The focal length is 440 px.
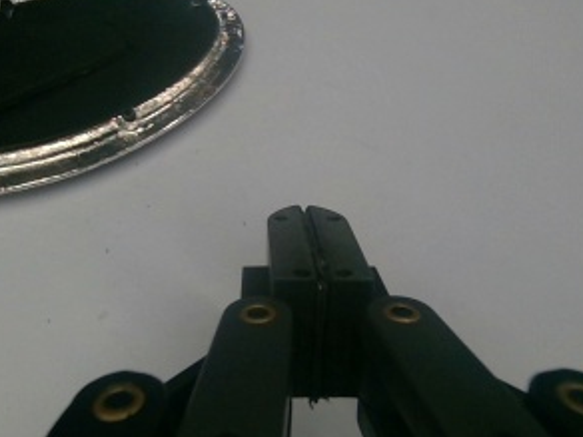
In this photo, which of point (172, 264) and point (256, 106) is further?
point (256, 106)

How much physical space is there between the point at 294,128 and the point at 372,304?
123 millimetres

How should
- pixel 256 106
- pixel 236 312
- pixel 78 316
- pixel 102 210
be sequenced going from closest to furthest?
pixel 236 312
pixel 78 316
pixel 102 210
pixel 256 106

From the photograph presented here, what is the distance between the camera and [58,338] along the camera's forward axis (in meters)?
0.12

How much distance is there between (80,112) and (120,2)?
8.6cm

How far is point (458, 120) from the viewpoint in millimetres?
198

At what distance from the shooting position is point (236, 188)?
16.3cm

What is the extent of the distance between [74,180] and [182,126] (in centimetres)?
4.8

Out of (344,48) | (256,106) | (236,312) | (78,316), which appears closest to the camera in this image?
(236,312)

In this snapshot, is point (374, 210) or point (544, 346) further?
point (374, 210)

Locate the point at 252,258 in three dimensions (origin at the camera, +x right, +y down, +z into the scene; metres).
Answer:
(-0.013, 0.013, 0.147)

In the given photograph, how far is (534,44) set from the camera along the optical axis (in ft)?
0.79

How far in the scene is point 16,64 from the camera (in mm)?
180

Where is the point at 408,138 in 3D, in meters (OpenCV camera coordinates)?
(0.050, -0.034, 0.188)

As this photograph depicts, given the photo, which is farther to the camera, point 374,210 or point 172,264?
point 374,210

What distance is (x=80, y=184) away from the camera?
0.517ft

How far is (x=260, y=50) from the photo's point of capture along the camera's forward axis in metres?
0.21

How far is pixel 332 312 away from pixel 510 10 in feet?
0.84

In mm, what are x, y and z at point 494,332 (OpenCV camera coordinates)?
(64, 36, 141)

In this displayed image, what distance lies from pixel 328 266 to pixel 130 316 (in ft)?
0.25

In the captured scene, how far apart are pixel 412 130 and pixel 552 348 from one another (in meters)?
0.10

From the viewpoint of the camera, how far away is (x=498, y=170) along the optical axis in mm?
183

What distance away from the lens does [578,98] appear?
21.7 centimetres
